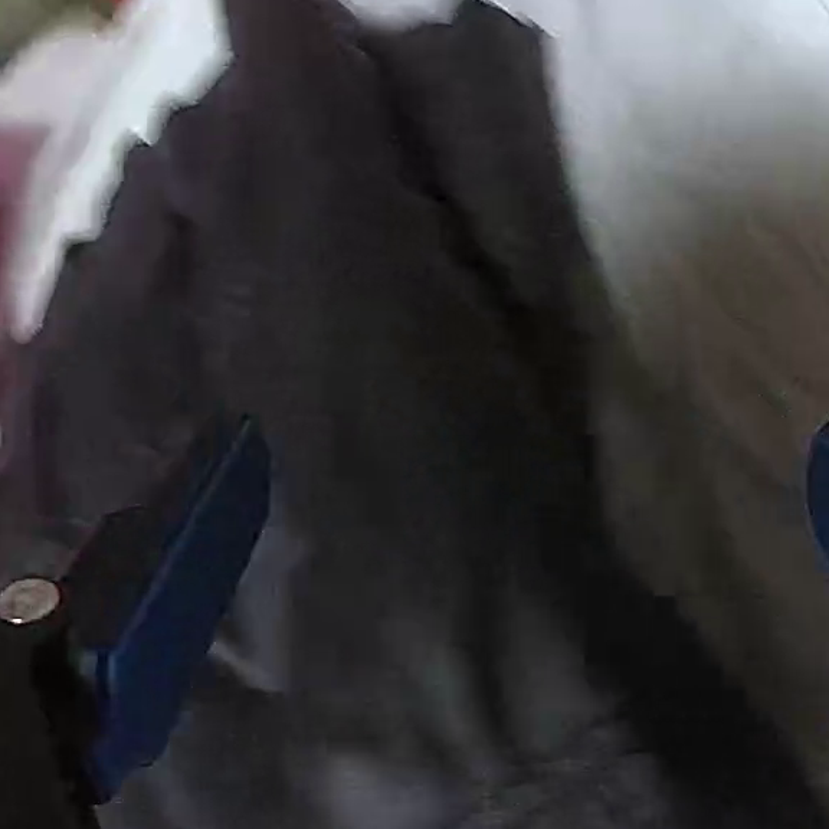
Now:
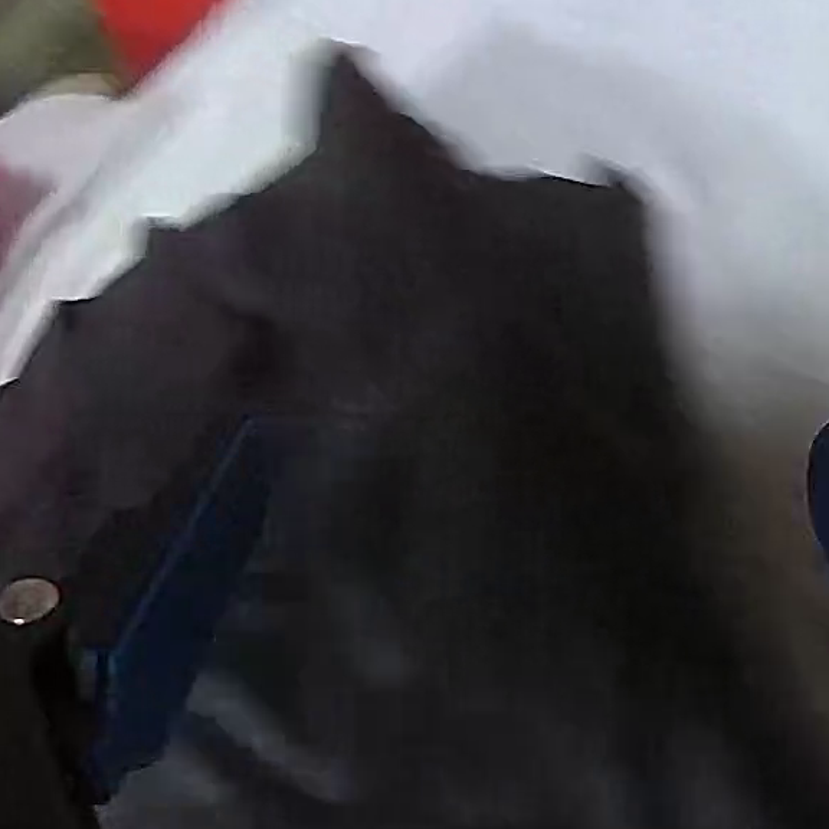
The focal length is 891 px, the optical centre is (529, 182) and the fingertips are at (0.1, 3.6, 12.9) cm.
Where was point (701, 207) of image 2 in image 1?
[588, 13]
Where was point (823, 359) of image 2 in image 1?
[718, 159]
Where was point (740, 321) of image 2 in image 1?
[627, 126]
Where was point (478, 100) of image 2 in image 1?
out of view
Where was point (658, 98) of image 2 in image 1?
out of view
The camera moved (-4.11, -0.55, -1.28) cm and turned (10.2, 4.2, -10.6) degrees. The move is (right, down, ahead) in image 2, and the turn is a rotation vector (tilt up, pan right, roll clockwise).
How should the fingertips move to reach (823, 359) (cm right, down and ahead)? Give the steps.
Same point in image 1: (718, 159)
Lens distortion: noticeable, but triangulation still works here
Corrected for the turn = (718, 159) rotated by (-10.2, -4.2, 10.6) degrees = (639, 347)
Parallax in x = 639 - 823 = -184 px
Pixels from centre = 639 - 529 = 110 px
Depth = (focal length × move right - pixels from centre × move ahead) / parallax = (891 × (-4.11) - 110 × (-1.28)) / (-184) = (-3662.01 - (-140.8)) / (-184) = -3521.21 / (-184) = 19.1 cm
Right of the camera ≈ 6.7 cm
Down from the camera ≈ 4.0 cm
Offset = (right, down, depth) - fingertips = (6.7, 4.0, 19.1) - (0.1, 3.6, 12.9) = (6.6, 0.4, 6.2) cm
Between the fingers? no
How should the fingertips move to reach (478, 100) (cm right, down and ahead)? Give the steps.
Same point in image 1: out of view, so can't triangulate
Estimated depth ≈ 32.2 cm
Right of the camera = (x - centre x) × depth / focal length = (478 - 529) × 32.2 / 891 = -1.8 cm
Down from the camera = (y - centre y) × depth / focal length = (100 - 182) × 32.2 / 891 = -3.0 cm
Offset = (right, down, depth) - fingertips = (-1.8, -3.0, 32.2) - (0.1, 3.6, 12.9) = (-1.9, -6.6, 19.3) cm
Between the fingers? no
